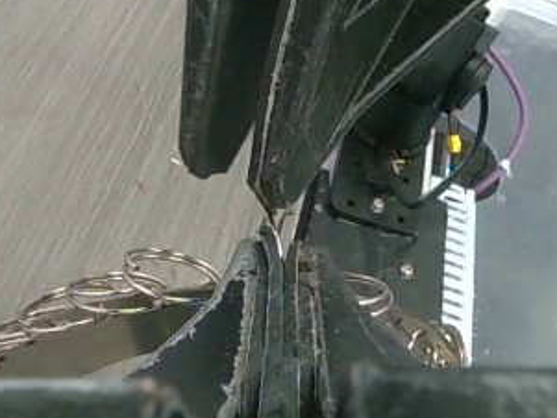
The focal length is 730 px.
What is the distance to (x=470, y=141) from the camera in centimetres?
62.2

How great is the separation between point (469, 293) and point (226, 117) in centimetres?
41.2

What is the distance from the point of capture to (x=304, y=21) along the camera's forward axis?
0.127 metres

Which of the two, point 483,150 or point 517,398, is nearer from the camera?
point 517,398

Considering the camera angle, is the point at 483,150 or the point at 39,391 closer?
the point at 39,391

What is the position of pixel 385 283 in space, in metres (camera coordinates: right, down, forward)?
(0.075, 0.052, 0.508)

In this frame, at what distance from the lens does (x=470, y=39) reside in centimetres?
46.6

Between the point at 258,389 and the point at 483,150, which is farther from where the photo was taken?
the point at 483,150

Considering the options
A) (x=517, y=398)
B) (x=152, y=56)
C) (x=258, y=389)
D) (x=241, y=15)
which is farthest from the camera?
(x=152, y=56)

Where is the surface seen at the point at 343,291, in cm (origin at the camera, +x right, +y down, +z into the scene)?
(1.0, 1.2, 11.1)

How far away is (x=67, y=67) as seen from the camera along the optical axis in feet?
1.811

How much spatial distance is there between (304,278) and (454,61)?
0.390 m

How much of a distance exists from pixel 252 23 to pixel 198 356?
0.082m

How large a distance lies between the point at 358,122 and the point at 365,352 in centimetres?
48.3

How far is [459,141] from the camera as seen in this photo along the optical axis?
616 millimetres

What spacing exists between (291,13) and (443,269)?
0.430 m

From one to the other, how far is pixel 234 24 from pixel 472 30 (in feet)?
1.158

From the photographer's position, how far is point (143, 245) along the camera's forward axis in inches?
18.85

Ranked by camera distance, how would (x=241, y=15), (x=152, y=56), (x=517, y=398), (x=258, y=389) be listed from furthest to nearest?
1. (x=152, y=56)
2. (x=241, y=15)
3. (x=258, y=389)
4. (x=517, y=398)

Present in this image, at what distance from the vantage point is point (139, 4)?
616 millimetres

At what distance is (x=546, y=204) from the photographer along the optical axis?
600 mm

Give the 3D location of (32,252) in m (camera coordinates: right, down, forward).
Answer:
(-0.152, 0.026, 0.455)

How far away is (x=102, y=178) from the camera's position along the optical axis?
0.501 meters
